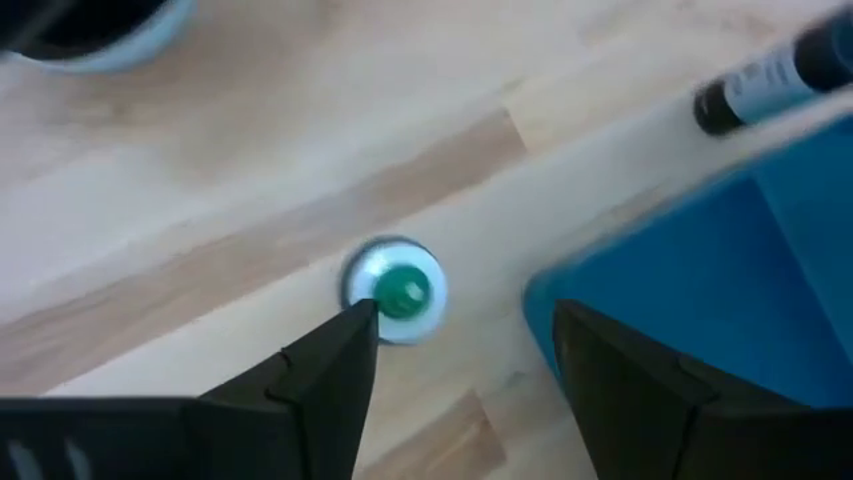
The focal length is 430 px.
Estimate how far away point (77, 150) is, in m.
0.193
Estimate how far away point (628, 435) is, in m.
0.073
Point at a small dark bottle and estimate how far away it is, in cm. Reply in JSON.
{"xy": [804, 71], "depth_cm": 19.4}
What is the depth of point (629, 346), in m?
0.076
